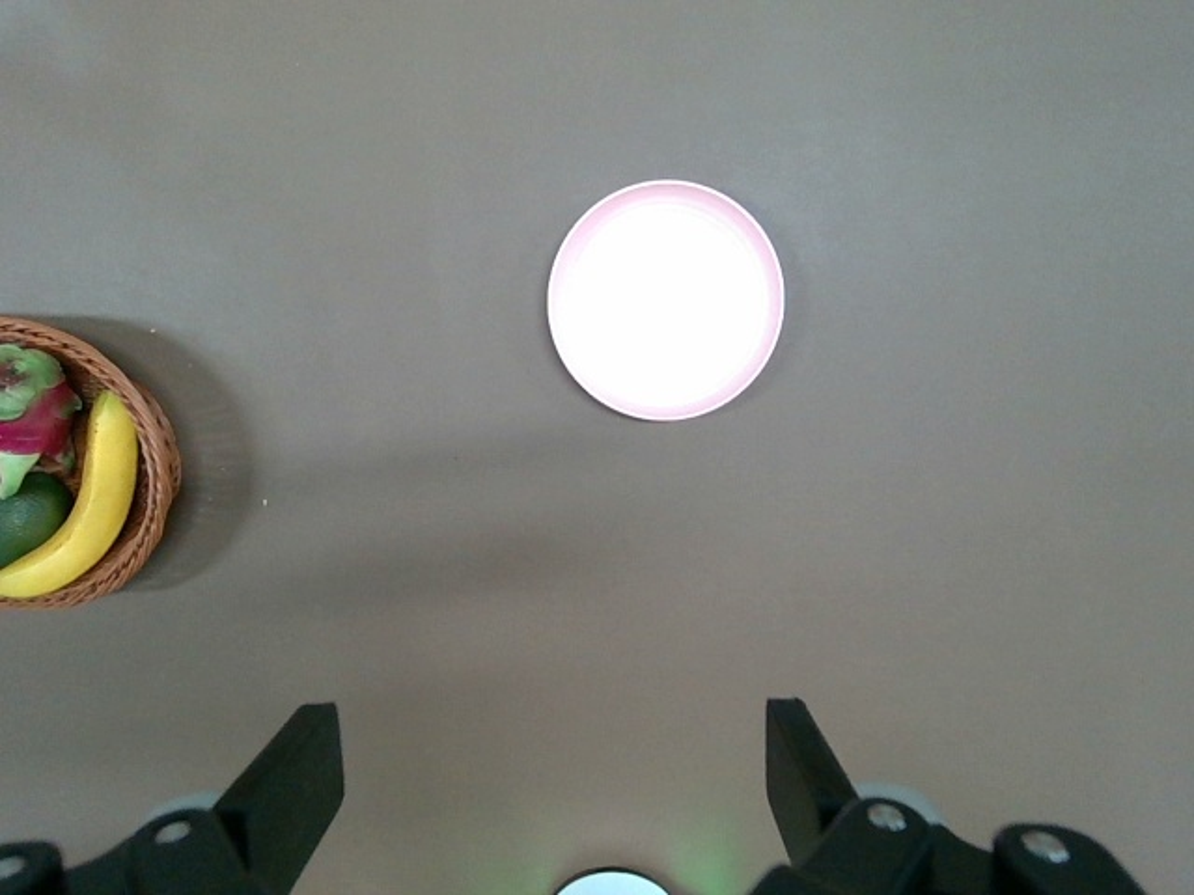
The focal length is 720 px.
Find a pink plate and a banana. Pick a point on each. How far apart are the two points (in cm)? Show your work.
Pink plate: at (665, 289), depth ~ 60.3 cm
Banana: at (97, 517), depth ~ 59.6 cm
Difference across the image ~ 51.0 cm
Depth difference = 60.3 - 59.6 = 0.7 cm
Distance = sqrt(difference across the image**2 + depth difference**2) = sqrt(51.0**2 + 0.7**2) = 51.0 cm
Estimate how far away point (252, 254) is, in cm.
61.3
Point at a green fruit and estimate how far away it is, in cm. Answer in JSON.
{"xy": [34, 511], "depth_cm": 59.4}
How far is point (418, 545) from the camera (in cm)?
65.2
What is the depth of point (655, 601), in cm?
65.5
